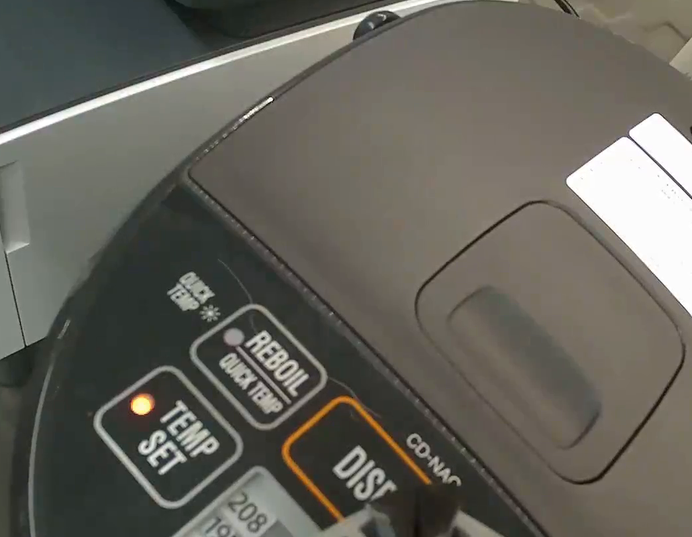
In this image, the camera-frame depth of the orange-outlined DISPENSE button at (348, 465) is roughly 0.117m.
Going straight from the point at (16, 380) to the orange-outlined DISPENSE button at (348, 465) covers 0.376m.
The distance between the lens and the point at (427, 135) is 0.169m.
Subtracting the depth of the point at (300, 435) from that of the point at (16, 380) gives 0.303m.
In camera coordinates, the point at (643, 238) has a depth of 0.169m.
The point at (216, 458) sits 0.113m from the camera.
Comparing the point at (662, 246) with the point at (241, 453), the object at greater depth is the point at (662, 246).
